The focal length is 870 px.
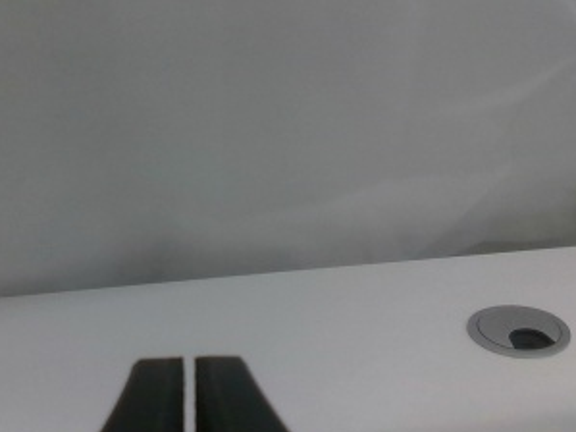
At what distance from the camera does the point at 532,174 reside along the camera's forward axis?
0.671 meters

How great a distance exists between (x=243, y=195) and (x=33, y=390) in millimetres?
205

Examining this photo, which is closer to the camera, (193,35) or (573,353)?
(573,353)

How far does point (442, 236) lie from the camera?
67.3 cm

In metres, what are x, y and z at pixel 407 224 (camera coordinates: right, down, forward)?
(0.086, 0.006, 0.661)

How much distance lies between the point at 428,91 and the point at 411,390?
0.738ft

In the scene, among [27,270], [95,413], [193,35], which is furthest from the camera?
[27,270]

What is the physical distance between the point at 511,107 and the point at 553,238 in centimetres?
11.6

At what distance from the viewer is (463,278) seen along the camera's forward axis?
60.6 cm

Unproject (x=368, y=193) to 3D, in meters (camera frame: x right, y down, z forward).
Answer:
(0.057, -0.016, 0.642)

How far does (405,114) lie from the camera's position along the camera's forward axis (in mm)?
623

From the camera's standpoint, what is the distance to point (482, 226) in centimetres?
67.8

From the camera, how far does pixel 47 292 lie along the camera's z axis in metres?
0.607

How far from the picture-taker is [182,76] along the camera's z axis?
1.859 feet

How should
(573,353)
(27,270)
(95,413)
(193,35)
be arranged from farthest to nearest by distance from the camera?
(27,270) → (193,35) → (573,353) → (95,413)

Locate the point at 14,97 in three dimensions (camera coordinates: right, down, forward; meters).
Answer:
(-0.176, -0.077, 0.545)

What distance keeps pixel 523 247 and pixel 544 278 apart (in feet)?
0.308

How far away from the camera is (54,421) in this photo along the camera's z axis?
1.520 feet

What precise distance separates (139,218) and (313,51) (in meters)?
0.164

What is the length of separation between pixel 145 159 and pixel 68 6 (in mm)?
115

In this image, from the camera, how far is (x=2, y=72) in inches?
21.09

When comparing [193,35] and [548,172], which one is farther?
[548,172]

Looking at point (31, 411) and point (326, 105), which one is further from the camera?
point (326, 105)
